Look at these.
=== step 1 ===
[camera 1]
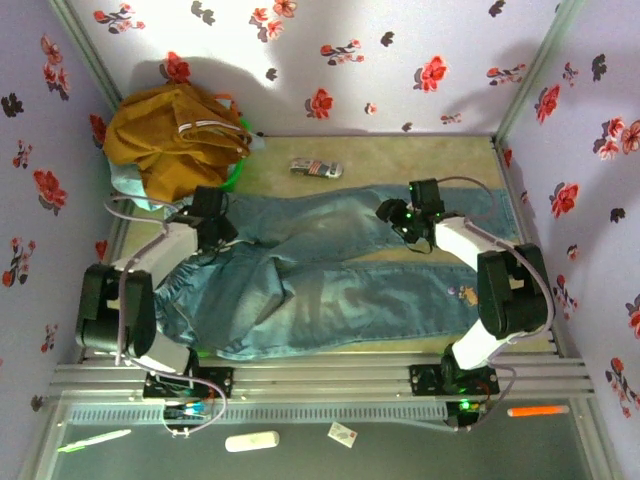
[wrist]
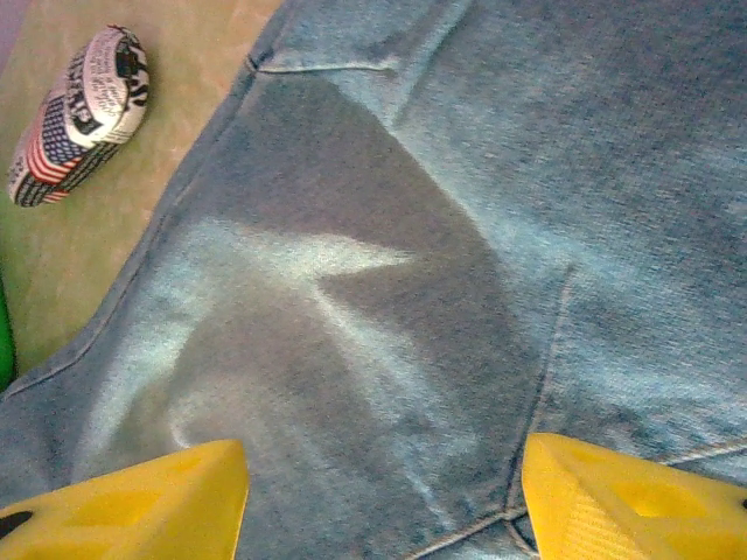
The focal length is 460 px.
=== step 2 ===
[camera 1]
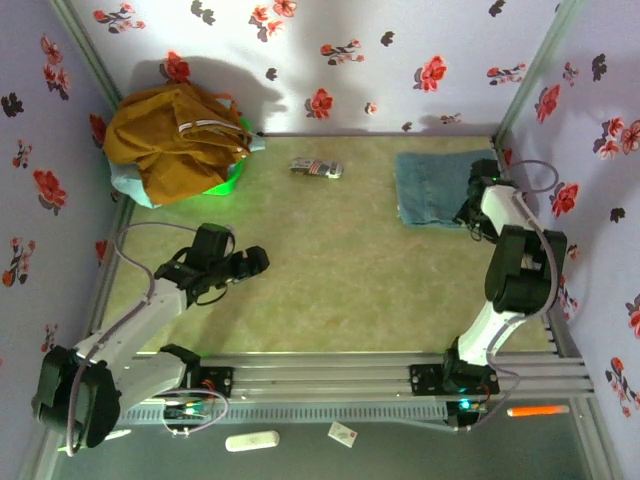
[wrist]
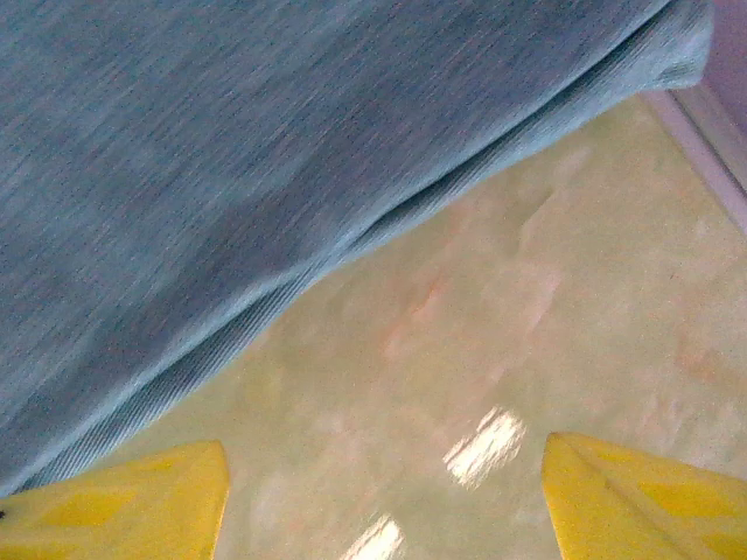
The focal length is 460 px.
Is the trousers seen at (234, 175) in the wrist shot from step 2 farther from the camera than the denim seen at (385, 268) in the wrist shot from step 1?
No
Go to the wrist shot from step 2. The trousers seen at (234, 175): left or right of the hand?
Left
